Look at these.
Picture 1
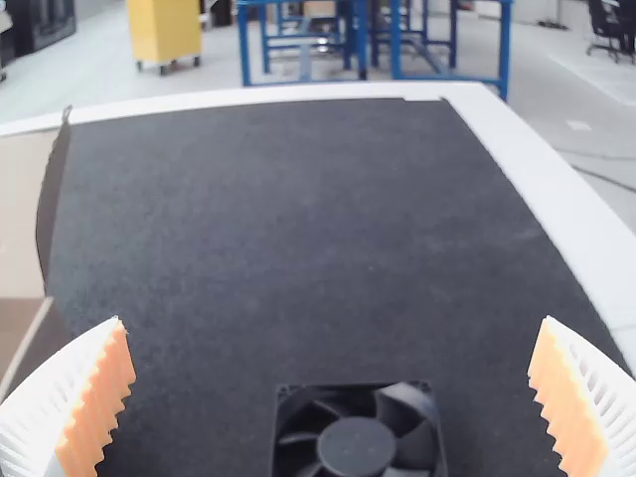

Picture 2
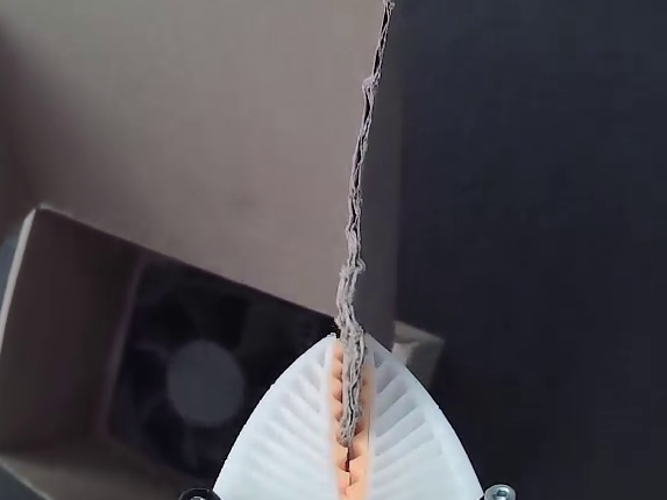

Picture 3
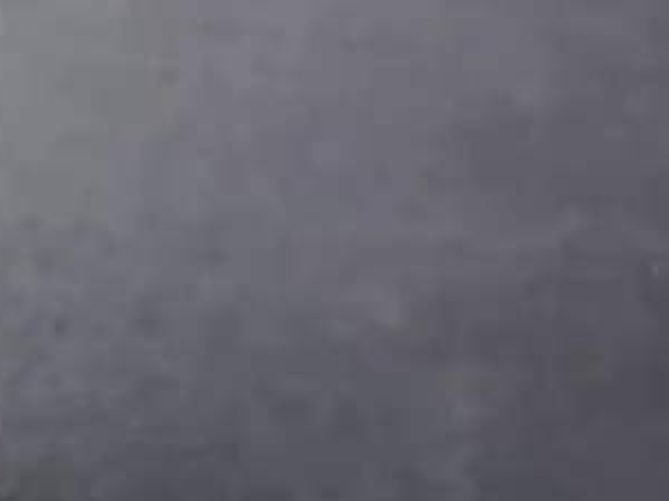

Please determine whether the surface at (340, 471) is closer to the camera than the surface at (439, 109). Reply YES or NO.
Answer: YES.
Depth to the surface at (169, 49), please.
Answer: 630 millimeters.
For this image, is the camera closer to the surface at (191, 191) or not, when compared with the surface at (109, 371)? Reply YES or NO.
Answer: NO.
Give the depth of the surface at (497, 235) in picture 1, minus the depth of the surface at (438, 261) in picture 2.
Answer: 225 millimeters.
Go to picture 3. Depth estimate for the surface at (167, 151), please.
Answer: 539 millimeters.
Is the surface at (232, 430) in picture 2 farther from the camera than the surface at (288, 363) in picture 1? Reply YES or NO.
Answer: NO.
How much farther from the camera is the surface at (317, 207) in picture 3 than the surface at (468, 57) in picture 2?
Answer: 202 millimeters.
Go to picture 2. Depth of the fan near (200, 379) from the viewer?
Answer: 304 millimeters.
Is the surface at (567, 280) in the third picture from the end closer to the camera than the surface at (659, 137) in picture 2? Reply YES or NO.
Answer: NO.
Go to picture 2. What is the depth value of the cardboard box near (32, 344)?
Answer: 267 millimeters.
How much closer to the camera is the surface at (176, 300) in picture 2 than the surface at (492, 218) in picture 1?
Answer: 234 millimeters.
